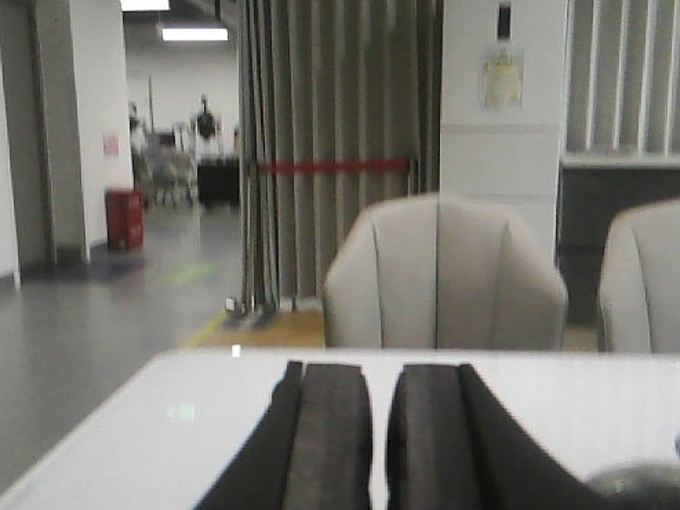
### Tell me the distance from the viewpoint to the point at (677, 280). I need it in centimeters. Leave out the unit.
127.2

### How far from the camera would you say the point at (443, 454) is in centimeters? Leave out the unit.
9.1

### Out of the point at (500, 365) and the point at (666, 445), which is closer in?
point at (666, 445)

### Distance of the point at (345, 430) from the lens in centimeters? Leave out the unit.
9.5

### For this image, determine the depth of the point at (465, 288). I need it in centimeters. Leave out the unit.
132.7

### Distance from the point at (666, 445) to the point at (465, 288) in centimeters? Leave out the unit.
71.3

